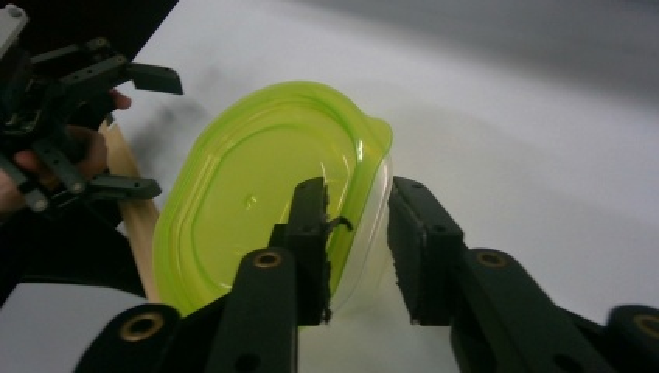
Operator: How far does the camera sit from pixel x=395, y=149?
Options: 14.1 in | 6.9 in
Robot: 6.9 in
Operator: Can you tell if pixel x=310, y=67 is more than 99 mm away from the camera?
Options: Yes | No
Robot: Yes
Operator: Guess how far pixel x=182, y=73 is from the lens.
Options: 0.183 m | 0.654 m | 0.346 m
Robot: 0.346 m
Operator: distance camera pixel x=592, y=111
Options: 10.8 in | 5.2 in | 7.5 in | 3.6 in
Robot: 5.2 in
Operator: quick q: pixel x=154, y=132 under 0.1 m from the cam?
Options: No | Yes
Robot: No
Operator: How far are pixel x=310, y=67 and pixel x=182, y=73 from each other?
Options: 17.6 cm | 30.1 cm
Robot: 17.6 cm
